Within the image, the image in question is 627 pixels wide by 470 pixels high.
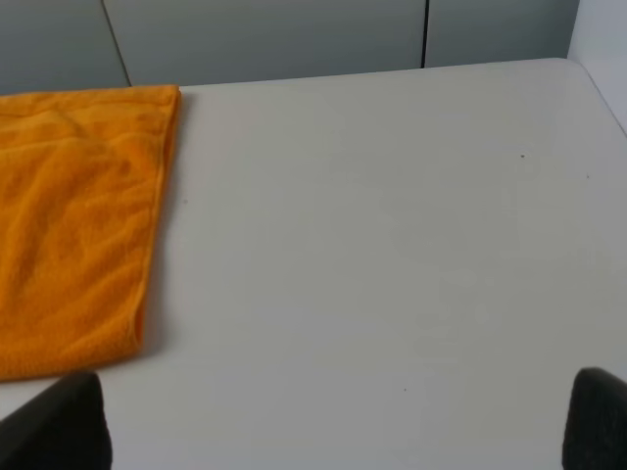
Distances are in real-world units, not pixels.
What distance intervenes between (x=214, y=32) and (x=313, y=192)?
1.053 feet

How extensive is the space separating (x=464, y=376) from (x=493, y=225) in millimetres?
147

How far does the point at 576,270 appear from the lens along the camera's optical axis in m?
0.460

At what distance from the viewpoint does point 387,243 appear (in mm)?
489

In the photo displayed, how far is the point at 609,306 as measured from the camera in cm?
43.6

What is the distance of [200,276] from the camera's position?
47.7 centimetres

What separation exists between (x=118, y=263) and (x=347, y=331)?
197 mm

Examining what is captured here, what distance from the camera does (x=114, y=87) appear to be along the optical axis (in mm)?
796

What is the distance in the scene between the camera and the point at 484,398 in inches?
15.50

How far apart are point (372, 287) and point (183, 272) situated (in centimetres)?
15.4

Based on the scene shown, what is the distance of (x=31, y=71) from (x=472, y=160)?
1.912 feet

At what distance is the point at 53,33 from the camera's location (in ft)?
2.441

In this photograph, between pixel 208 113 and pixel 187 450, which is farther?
pixel 208 113

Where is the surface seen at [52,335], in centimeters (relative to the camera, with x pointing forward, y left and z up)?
(44.2, 19.2, -7.1)

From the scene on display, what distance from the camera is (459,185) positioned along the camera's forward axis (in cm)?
53.0

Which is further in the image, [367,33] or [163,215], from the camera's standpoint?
[367,33]

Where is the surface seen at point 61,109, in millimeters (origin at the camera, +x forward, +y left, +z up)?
(626, 263, 137)

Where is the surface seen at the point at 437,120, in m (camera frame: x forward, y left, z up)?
(0.593, -0.126, 0.118)

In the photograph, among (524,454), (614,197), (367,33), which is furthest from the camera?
(367,33)

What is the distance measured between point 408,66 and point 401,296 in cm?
41.7

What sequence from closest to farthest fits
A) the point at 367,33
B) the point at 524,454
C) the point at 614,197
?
the point at 524,454 → the point at 614,197 → the point at 367,33

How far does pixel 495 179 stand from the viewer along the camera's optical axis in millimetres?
532
